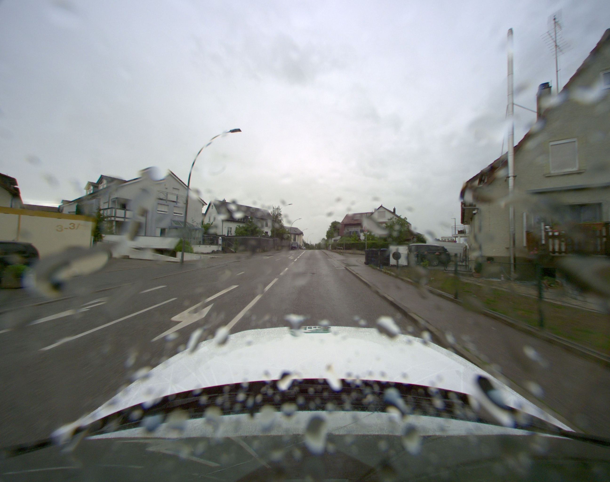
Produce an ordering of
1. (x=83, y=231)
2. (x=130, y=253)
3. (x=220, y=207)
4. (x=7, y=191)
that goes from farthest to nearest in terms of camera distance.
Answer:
(x=220, y=207) → (x=7, y=191) → (x=130, y=253) → (x=83, y=231)

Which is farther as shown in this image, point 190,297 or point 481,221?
point 481,221

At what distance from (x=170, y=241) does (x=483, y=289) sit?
96.4 ft

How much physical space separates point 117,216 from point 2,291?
21508 millimetres

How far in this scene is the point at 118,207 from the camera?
2726cm

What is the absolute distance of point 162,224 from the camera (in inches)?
1104

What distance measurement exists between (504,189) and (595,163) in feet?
9.21

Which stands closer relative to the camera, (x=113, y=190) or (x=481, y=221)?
(x=481, y=221)

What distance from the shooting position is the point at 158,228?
27774 mm

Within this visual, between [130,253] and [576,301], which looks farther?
[130,253]

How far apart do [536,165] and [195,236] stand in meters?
32.1

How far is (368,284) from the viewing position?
788cm

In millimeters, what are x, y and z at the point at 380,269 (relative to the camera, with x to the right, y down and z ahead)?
(3562, 1497, 11455)

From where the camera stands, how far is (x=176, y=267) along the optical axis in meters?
14.2

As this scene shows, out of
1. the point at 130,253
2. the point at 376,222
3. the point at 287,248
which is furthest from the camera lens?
the point at 287,248

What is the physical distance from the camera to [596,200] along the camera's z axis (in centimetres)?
893

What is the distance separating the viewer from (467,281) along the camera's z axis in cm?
924

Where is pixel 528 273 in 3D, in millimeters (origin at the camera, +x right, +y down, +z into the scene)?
(9480, 1443, 9850)

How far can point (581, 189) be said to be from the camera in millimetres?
9153

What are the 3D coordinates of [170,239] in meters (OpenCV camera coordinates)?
(-16.38, -0.04, 26.86)

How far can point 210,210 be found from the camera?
52.5 m

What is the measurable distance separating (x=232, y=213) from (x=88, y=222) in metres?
37.0

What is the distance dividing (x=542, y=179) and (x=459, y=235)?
1767 cm
